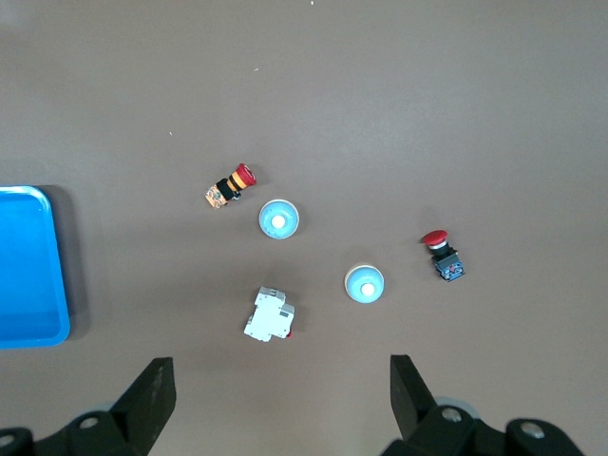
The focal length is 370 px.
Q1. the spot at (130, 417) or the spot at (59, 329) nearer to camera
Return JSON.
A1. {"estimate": "spot at (130, 417)"}

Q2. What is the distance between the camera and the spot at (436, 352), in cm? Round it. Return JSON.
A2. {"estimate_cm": 63}

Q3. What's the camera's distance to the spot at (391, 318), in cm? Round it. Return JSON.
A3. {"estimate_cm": 62}

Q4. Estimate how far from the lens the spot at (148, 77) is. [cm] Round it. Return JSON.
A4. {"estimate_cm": 56}

